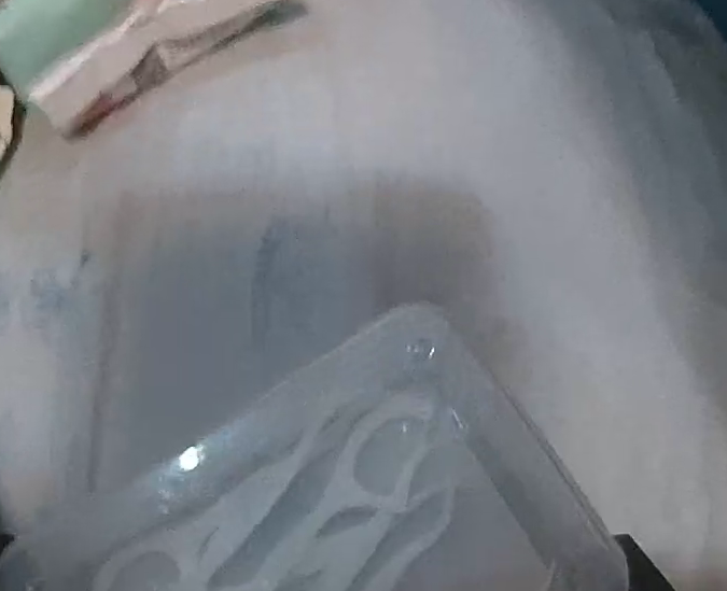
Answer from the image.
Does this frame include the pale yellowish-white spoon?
No.
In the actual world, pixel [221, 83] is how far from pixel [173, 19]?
Roughly 0.021 meters.
